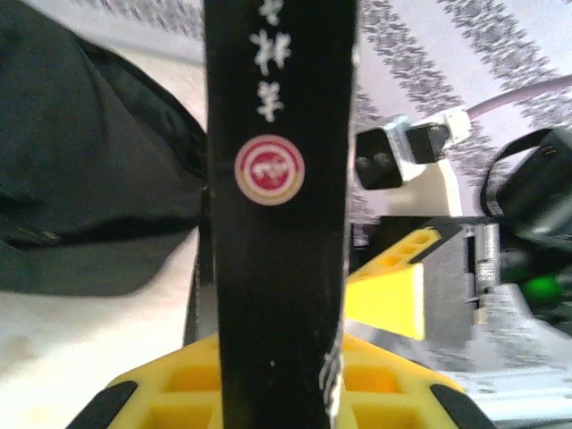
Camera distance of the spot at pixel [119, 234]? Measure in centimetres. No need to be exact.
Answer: 31 centimetres from the camera.
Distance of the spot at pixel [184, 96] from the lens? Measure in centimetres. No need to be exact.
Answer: Estimated at 70 centimetres.
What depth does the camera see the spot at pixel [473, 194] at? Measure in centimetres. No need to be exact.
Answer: 67 centimetres or so.
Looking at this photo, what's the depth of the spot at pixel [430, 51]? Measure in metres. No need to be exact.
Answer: The depth is 0.67 metres.
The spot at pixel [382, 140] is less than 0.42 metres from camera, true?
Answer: yes
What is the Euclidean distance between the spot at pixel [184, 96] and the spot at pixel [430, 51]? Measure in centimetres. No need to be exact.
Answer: Just about 49 centimetres.
